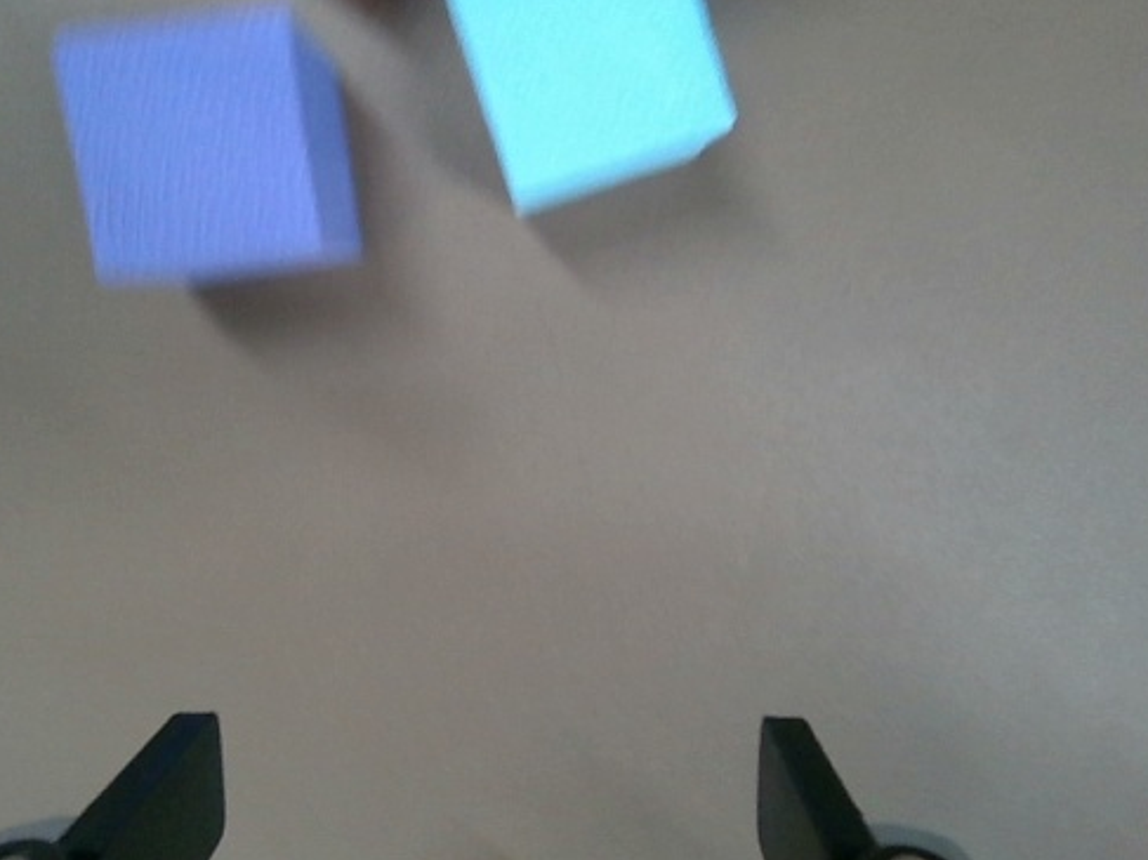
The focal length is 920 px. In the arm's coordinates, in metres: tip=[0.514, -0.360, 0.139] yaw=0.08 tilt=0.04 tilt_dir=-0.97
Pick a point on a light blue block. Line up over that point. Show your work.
Light blue block: at (578, 12)
Spot straight below the gripper: (509, 554)
Offset right in the image ≈ 0.024 m
Offset up in the image ≈ 0.156 m
Image right, in the arm's axes = (cos(yaw), sin(yaw)) = (cos(0.08), sin(0.08)) = (0.997, 0.080)
Image up, in the arm's axes = (-sin(yaw), cos(yaw)) = (-0.080, 0.997)
Move = offset right × image right + offset up × image up = 0.024 × (0.997, 0.080) + 0.156 × (-0.080, 0.997) = (0.011, 0.157) m
Target = tip + move = (0.514, -0.360) + (0.011, 0.157) = (0.525, -0.203) m
Distance to move = √(0.011² + 0.157²) = 0.157 m
Already lined up (within 0.02 m)? 0.157 ≥ 0.02, so no
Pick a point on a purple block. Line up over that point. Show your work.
Purple block: at (206, 118)
Spot straight below the gripper: (509, 554)
Offset right in the image ≈ -0.072 m
Offset up in the image ≈ 0.132 m
Image right, in the arm's axes = (cos(yaw), sin(yaw)) = (cos(0.08), sin(0.08)) = (0.997, 0.080)
Image up, in the arm's axes = (-sin(yaw), cos(yaw)) = (-0.080, 0.997)
Move = offset right × image right + offset up × image up = -0.072 × (0.997, 0.080) + 0.132 × (-0.080, 0.997) = (-0.082, 0.126) m
Target = tip + move = (0.514, -0.360) + (-0.082, 0.126) = (0.432, -0.234) m
Distance to move = √((-0.082)² + 0.126²) = 0.150 m
Already lined up (within 0.02 m)? 0.150 ≥ 0.02, so no
